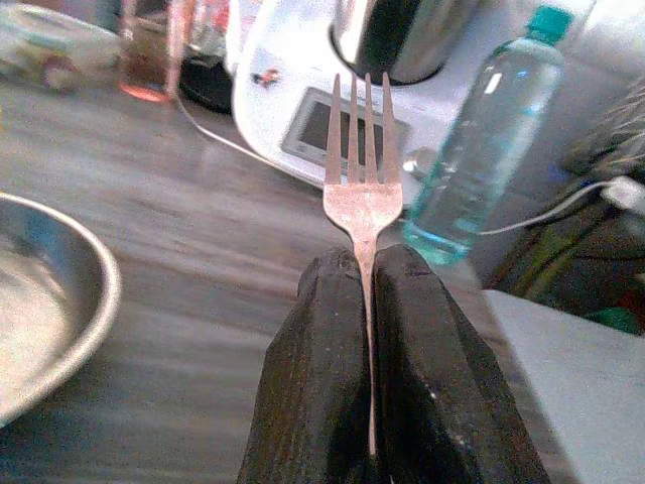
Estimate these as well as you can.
camera range to the metal fork near column 363, row 192 (inches) = 4.7
camera range to the spot at column 516, row 270 (inches) = 28.7
camera range to the spot at column 361, row 19 (inches) = 17.9
camera range to the spot at column 76, row 32 (inches) = 18.8
camera range to the spot at column 391, row 333 (inches) = 2.7
camera range to the spot at column 43, row 383 (inches) = 5.3
distance from camera to the spot at column 603, row 184 (inches) = 20.6
